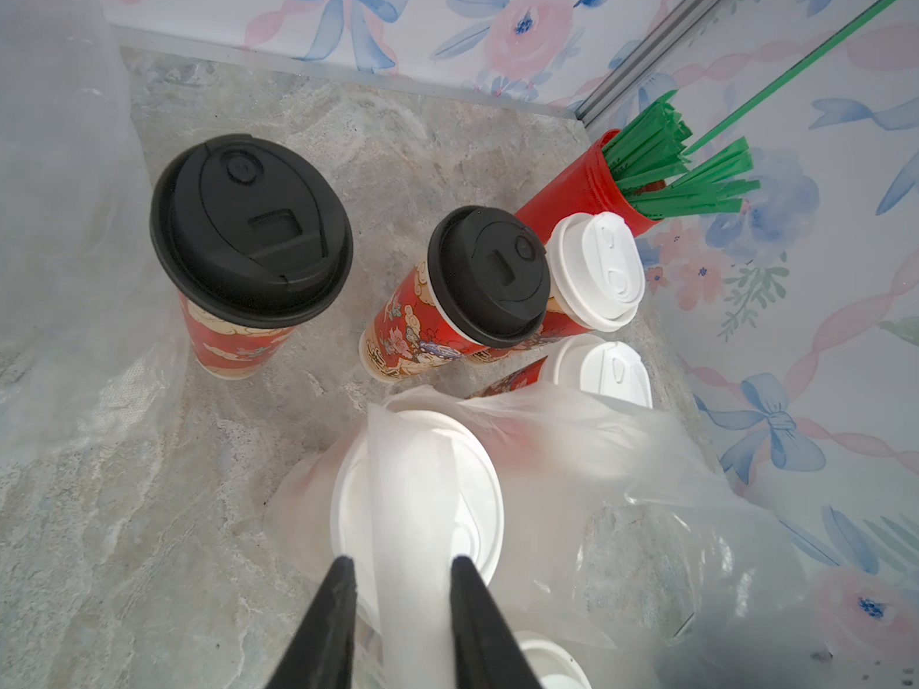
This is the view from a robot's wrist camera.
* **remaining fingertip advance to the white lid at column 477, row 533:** 6.3 cm
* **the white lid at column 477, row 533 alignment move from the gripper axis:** Right by 3.2 cm; down by 6.4 cm
